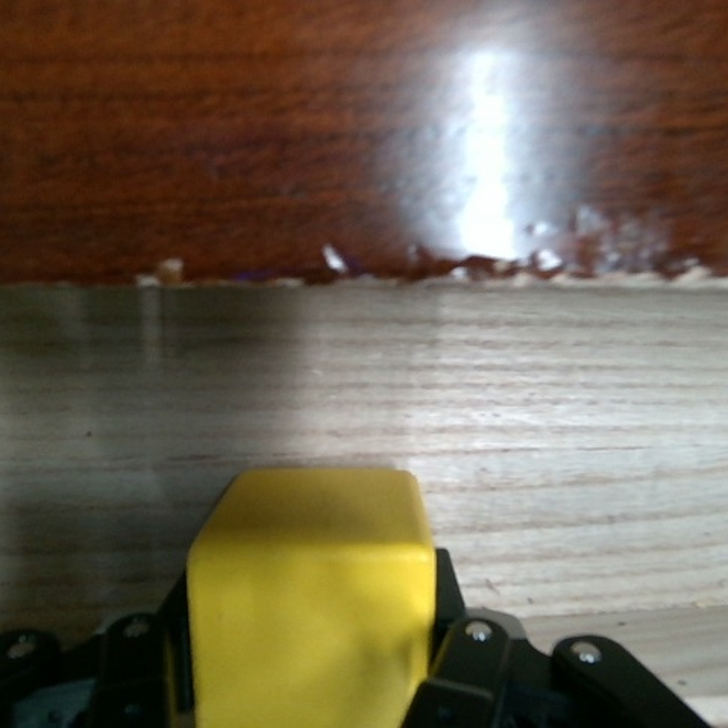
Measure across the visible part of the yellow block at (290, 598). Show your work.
Real span ≈ 5.0 cm
Edges: (188, 598), (434, 598)
Span in pixels = 434 - 188 = 246 px
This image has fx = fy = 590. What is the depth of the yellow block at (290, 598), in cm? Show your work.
Depth = focal length * real span / span in pixels = 590 * 5.0 / 246 = 12.0 cm
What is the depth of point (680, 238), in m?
0.08
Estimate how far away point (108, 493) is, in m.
0.17
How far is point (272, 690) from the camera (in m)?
0.12
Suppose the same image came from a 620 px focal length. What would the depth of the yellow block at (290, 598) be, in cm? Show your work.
Depth = focal length * real span / span in pixels = 620 * 5.0 / 246 = 12.6 cm
